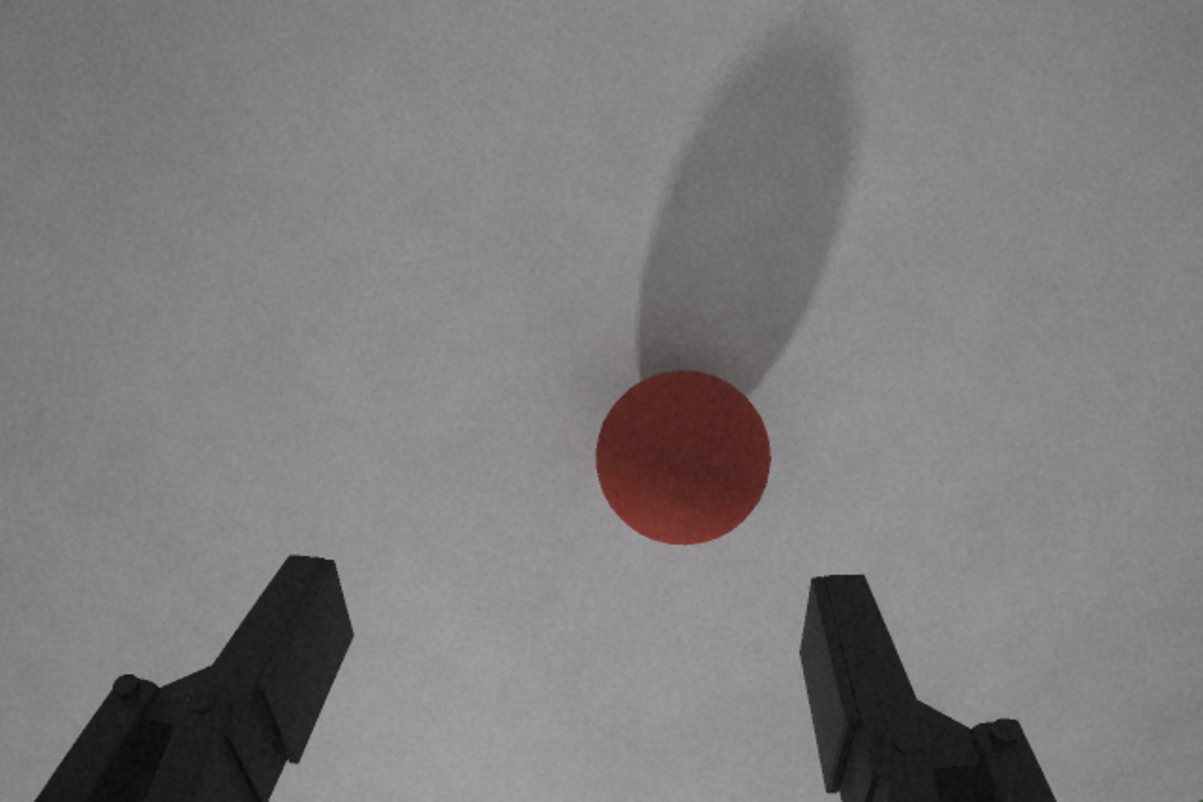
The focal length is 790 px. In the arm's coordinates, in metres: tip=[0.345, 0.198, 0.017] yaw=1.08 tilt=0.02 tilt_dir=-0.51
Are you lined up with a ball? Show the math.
Ball: pixel (684, 457)
Going straight down, the gripper lands at: (594, 437)
Offset right in the image ≈ 0.021 m
Offset up in the image ≈ 0.017 m, ignoring height (the point only appears below the landing spot because of the viewpoint)
Image right, in the arm's axes = (cos(yaw), sin(yaw)) = (cos(1.08), sin(1.08)) = (0.471, 0.882)
Image up, in the arm's axes = (-sin(yaw), cos(yaw)) = (-0.882, 0.471)
Move = offset right × image right + offset up × image up = 0.021 × (0.471, 0.882) + 0.017 × (-0.882, 0.471) = (-0.005, 0.027) m
Goal = tip + move = (0.345, 0.198) + (-0.005, 0.027) = (0.340, 0.225) m
Distance to move = √((-0.005)² + 0.027²) = 0.027 m
Lined up (within 0.02 m)? 0.027 ≥ 0.02, so no
